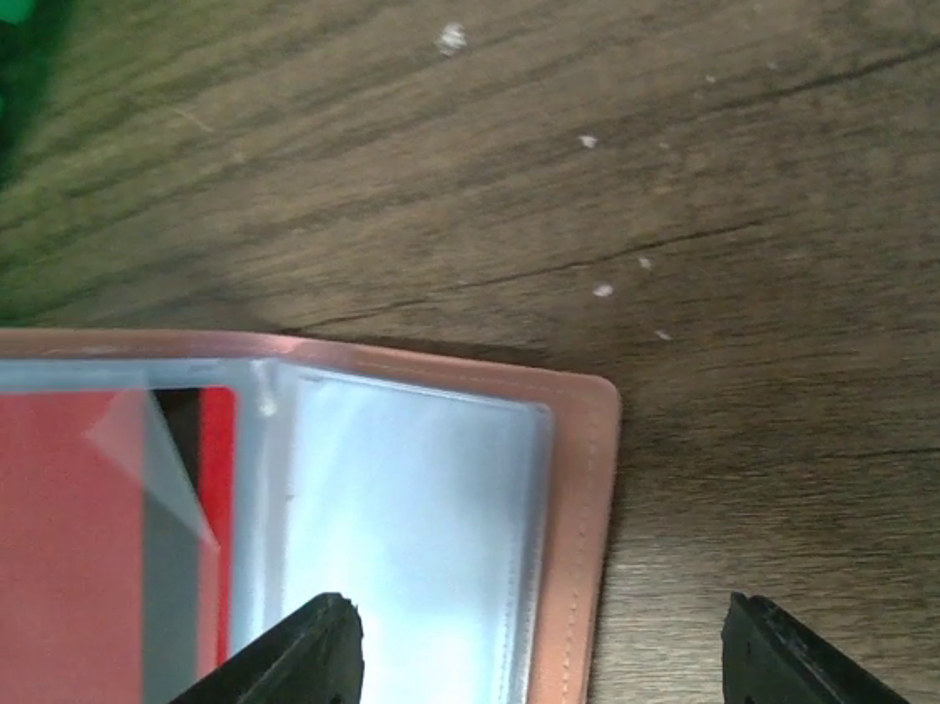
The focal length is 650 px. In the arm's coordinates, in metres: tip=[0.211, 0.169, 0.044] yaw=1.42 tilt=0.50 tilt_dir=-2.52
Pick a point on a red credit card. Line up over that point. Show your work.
Red credit card: at (117, 477)
Spot straight below the gripper: (600, 568)
Offset right in the image ≈ -0.088 m
Offset up in the image ≈ 0.017 m
Image right, in the arm's axes = (cos(yaw), sin(yaw)) = (cos(1.42), sin(1.42)) = (0.150, 0.989)
Image up, in the arm's axes = (-sin(yaw), cos(yaw)) = (-0.989, 0.150)
Move = offset right × image right + offset up × image up = -0.088 × (0.150, 0.989) + 0.017 × (-0.989, 0.150) = (-0.030, -0.084) m
Target = tip + move = (0.211, 0.169) + (-0.030, -0.084) = (0.181, 0.085) m
Length of the move = √((-0.030)² + (-0.084)²) = 0.089 m
Lined up already (within 0.02 m)? 0.089 ≥ 0.02, so no
